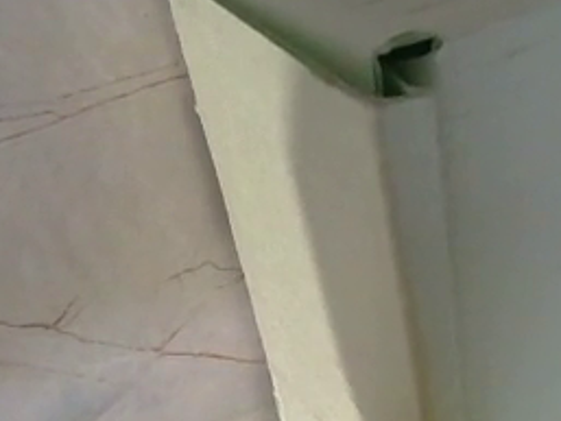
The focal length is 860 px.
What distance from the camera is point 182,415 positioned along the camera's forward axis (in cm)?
11.7

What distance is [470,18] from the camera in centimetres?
6.2

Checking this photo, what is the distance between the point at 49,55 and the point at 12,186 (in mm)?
14

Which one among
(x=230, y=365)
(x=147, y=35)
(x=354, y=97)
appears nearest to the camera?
(x=354, y=97)

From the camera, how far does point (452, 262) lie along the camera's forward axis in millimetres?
69

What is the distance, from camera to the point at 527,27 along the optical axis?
0.062 m

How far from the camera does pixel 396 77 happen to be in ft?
0.202

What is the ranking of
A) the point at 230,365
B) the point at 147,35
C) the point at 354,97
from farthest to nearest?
the point at 230,365, the point at 147,35, the point at 354,97

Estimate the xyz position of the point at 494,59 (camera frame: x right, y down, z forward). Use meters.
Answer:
(0.016, -0.011, 0.062)

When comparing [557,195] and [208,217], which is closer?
[557,195]

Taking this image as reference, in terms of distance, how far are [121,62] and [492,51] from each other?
0.142 feet

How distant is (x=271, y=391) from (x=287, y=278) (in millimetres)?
37

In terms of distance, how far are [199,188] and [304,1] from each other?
3.9 centimetres

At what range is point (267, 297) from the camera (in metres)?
0.103

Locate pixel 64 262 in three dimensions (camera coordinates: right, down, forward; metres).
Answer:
(-0.023, 0.006, 0.098)

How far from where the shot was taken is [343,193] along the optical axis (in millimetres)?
69

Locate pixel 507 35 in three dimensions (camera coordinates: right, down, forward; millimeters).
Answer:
(17, -13, 62)

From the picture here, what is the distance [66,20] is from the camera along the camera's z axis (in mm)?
86

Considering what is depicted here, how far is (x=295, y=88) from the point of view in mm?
69

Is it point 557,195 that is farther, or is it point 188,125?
point 188,125

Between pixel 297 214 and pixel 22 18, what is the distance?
3.1cm

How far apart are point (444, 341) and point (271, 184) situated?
23mm
